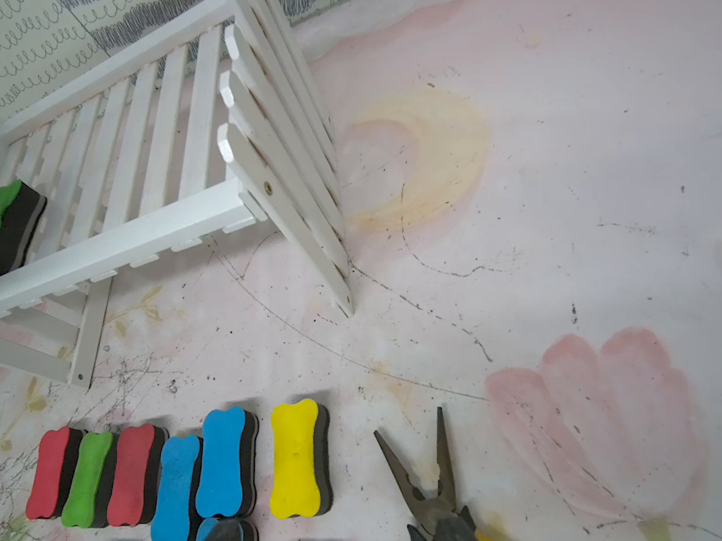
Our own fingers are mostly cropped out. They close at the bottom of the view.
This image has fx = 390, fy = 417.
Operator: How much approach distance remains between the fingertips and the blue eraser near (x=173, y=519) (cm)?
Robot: 12.8 cm
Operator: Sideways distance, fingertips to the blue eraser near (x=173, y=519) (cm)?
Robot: 11.7 cm to the left
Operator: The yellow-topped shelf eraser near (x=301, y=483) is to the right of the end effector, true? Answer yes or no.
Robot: No
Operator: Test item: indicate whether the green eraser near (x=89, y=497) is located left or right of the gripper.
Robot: Left
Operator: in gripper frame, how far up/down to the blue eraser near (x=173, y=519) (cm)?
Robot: 16.1 cm down
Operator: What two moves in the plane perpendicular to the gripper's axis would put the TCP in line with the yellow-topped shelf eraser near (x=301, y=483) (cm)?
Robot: 2.2 cm to the left / 11.6 cm down
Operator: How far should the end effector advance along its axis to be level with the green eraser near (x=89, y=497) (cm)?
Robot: 15.9 cm
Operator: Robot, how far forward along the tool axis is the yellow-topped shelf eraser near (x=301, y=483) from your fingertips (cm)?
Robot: 12.0 cm
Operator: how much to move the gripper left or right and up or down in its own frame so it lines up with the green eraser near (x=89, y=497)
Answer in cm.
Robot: 20.1 cm to the left / 17.7 cm down
